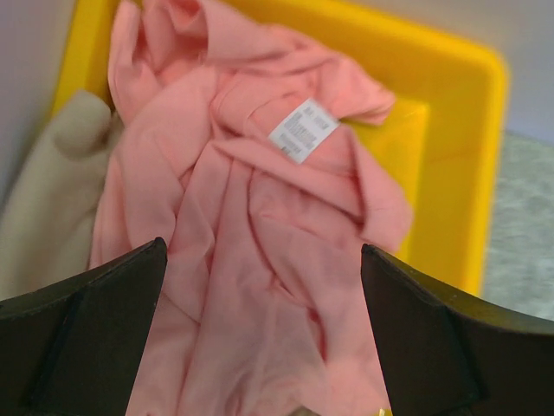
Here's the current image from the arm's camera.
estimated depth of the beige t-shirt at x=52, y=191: 6.1 inches
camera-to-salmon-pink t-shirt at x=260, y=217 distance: 7.8 inches
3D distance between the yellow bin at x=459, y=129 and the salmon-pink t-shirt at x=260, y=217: 5.8 inches
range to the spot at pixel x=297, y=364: 8.0 inches
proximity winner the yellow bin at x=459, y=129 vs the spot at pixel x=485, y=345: the spot at pixel x=485, y=345
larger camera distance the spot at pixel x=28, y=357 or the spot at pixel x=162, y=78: the spot at pixel x=162, y=78
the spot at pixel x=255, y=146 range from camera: 7.8 inches
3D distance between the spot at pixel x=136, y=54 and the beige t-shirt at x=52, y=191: 3.7 inches
